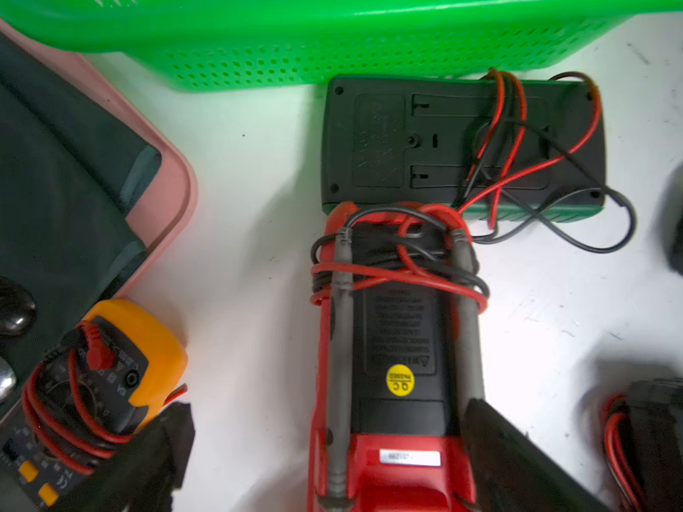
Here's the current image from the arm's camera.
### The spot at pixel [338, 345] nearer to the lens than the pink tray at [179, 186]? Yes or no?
yes

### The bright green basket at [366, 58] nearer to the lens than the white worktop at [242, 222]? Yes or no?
yes

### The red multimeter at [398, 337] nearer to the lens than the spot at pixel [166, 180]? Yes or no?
yes

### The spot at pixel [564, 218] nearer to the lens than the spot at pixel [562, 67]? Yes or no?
yes

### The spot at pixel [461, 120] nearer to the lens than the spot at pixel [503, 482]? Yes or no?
no

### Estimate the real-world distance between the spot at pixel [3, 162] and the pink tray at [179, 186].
12.2cm

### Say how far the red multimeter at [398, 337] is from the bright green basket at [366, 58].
15.0cm

